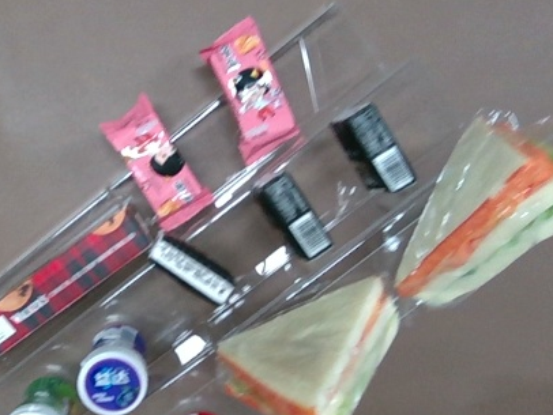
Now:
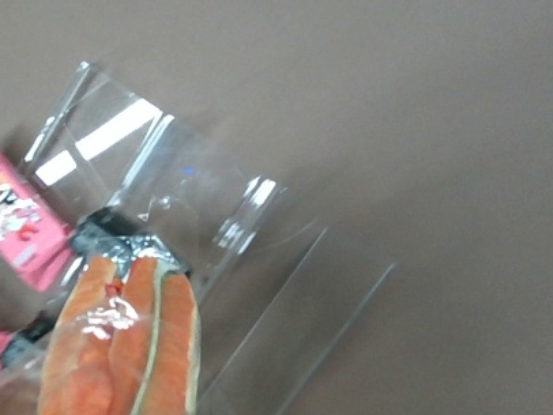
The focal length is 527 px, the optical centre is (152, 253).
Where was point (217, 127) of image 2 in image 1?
[405, 89]
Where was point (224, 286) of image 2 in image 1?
[366, 212]
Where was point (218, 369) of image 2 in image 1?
[339, 275]
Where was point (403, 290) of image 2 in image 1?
hidden
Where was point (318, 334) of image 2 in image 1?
hidden
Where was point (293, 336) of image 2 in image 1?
hidden
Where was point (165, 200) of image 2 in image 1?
hidden
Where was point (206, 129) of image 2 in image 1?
[396, 89]
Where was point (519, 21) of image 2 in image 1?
out of view
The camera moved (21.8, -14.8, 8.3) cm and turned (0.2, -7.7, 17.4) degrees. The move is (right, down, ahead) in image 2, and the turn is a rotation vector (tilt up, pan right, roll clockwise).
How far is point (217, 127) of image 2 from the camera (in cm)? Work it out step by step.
Match in image 1: (405, 89)
Lens distortion: small
Without the rotation = (405, 89) rotated by (-0.2, 7.7, -17.4) degrees = (430, -4)
Parallax in x = 430 − 217 = 213 px
Pixels from centre = 430 − 152 = 278 px
Depth = (focal length × move right − pixels from centre × move ahead) ÷ parallax = (527 × 21.8 − 278 × 8.3) ÷ 213 = (11488.6 − 2307.4) ÷ 213 = 9181.2 ÷ 213 = 43.1 cm
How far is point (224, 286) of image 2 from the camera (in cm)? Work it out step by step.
Match in image 1: (366, 212)
Lens distortion: small
Without the rotation = (366, 212) rotated by (-0.2, 7.7, -17.4) degrees = (429, 134)
Parallax in x = 429 − 224 = 205 px
Pixels from centre = 429 − 152 = 277 px
Depth = (focal length × move right − pixels from centre × move ahead) ÷ parallax = (527 × 21.8 − 277 × 8.3) ÷ 205 = (11488.6 − 2299.1) ÷ 205 = 9189.5 ÷ 205 = 44.8 cm
